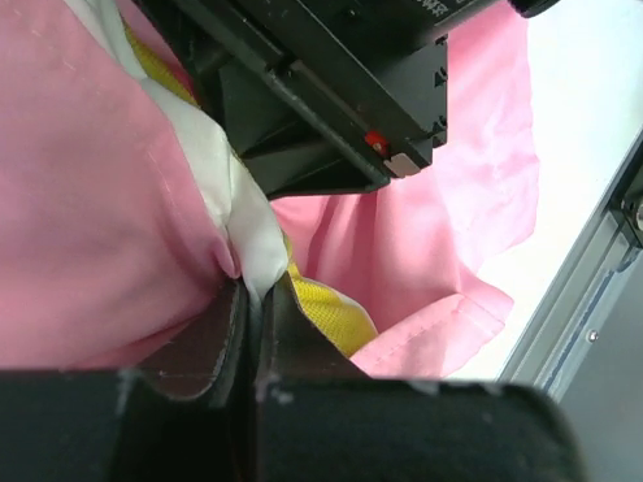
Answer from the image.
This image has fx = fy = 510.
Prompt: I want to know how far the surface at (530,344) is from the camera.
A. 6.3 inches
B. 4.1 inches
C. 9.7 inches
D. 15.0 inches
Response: D

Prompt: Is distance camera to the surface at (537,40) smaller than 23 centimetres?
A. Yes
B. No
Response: B

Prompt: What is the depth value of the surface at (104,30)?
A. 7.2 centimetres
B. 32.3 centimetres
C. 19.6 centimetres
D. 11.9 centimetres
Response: D

